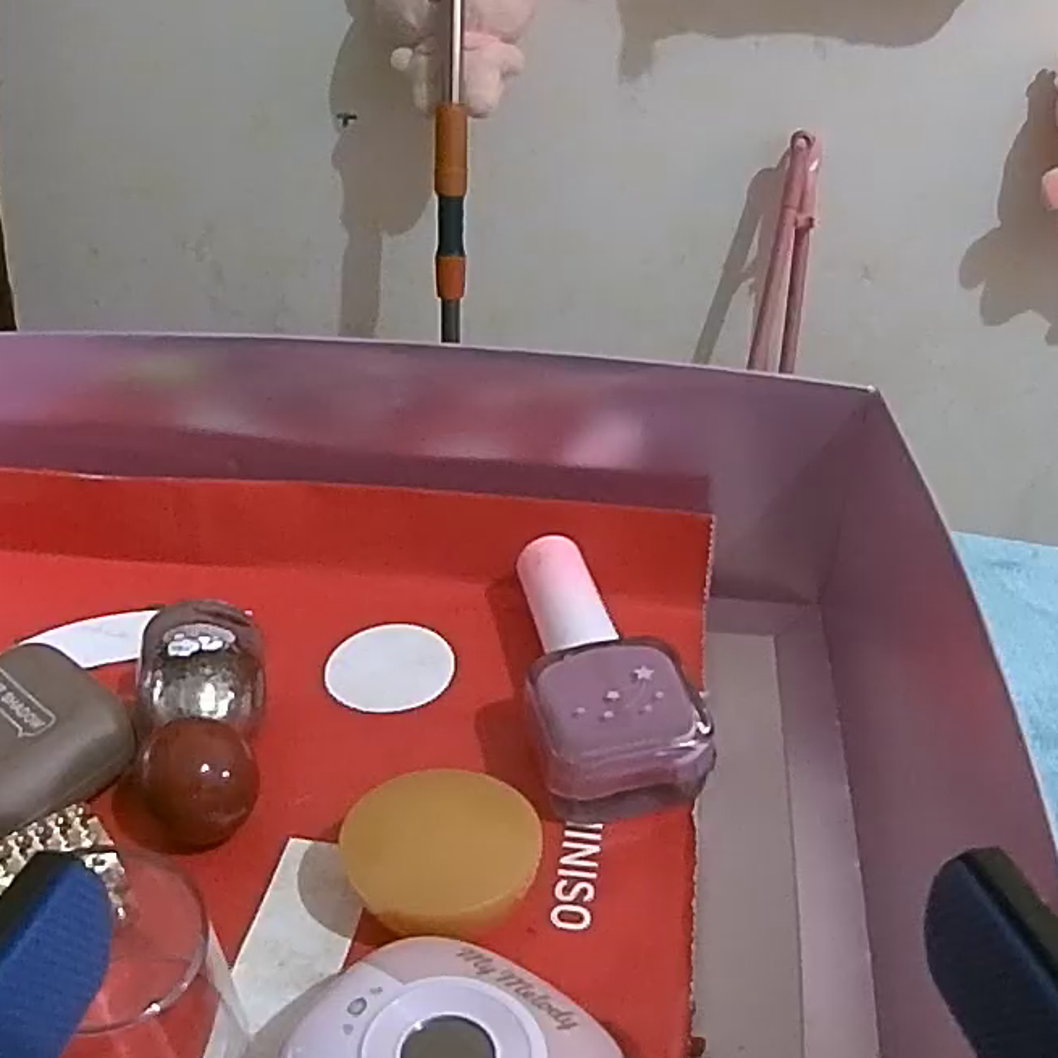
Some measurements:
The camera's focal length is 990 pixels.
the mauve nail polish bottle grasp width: 0.032 m.
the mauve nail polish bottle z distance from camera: 0.201 m.
